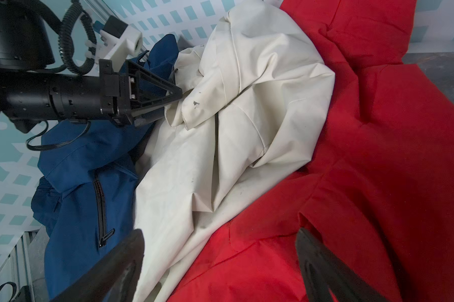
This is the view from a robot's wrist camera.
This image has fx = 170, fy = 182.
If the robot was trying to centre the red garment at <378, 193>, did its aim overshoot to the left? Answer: yes
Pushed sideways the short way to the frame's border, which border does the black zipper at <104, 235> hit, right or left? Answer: left
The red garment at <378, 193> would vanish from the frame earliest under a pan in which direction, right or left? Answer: left
